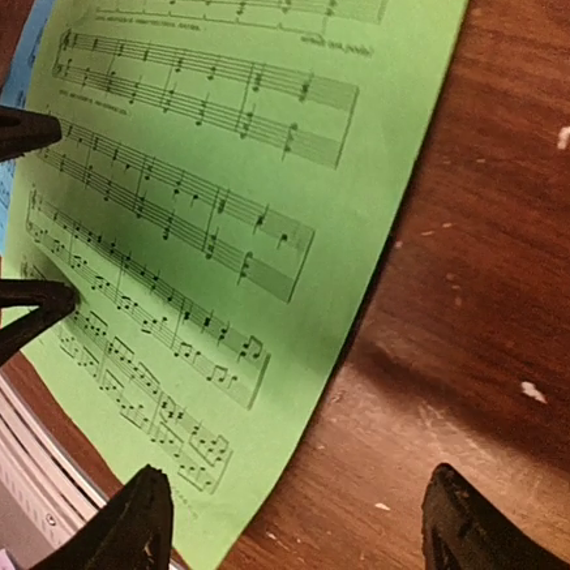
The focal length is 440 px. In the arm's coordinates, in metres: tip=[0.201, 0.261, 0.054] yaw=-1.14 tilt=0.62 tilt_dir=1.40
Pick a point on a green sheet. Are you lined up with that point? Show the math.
Green sheet: at (239, 90)
Where the gripper would land if it went straight down: (367, 418)
Gap right in the picture ≈ -0.043 m
Gap up in the picture ≈ 0.106 m
Picture right, in the arm's axes = (cos(yaw), sin(yaw)) = (cos(-1.14), sin(-1.14)) = (0.418, -0.909)
Picture up, in the arm's axes = (-sin(yaw), cos(yaw)) = (0.909, 0.418)
Move = gap right × picture right + gap up × picture up = -0.043 × (0.418, -0.909) + 0.106 × (0.909, 0.418) = (0.078, 0.083) m
Target = tip + move = (0.201, 0.261) + (0.078, 0.083) = (0.279, 0.344) m
Distance to move = √(0.078² + 0.083²) = 0.114 m
Lined up (within 0.02 m)? 0.114 ≥ 0.02, so no
